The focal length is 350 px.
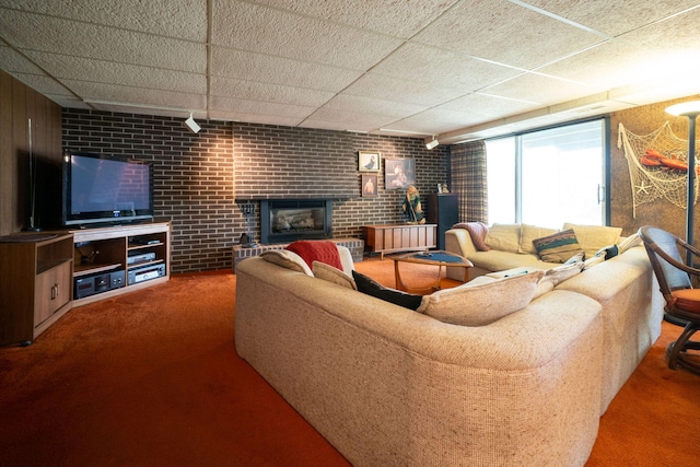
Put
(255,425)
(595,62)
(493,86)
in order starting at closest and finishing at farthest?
(255,425) → (595,62) → (493,86)

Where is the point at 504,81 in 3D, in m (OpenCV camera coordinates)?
(1.52, -1.49, 3.39)

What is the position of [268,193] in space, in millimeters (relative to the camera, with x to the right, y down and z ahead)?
(-1272, -632, 5398)

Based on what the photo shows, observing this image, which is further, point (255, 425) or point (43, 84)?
point (43, 84)

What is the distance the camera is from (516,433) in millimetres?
914

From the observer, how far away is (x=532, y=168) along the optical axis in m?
5.50

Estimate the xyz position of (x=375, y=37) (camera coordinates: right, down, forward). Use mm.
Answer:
(182, -1388, 2451)

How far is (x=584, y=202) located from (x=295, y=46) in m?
4.41

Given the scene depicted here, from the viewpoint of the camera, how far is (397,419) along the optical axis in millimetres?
1087

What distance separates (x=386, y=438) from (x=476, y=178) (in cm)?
585

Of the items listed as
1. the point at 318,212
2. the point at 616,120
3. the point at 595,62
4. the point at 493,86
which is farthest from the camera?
the point at 318,212

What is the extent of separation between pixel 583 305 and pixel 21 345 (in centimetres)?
351

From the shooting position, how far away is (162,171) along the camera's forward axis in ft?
15.5

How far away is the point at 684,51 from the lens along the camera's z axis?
2693 millimetres

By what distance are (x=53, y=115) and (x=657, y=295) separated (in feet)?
19.9

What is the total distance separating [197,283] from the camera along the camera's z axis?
14.2 feet

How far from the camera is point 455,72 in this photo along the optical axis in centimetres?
312

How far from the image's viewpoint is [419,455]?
1009 mm

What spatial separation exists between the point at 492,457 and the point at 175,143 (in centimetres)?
511

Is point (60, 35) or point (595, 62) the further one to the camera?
point (595, 62)

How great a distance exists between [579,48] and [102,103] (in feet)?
15.8

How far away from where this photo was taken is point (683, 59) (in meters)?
2.84

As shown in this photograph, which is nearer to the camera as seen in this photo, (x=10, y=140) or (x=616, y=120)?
(x=10, y=140)
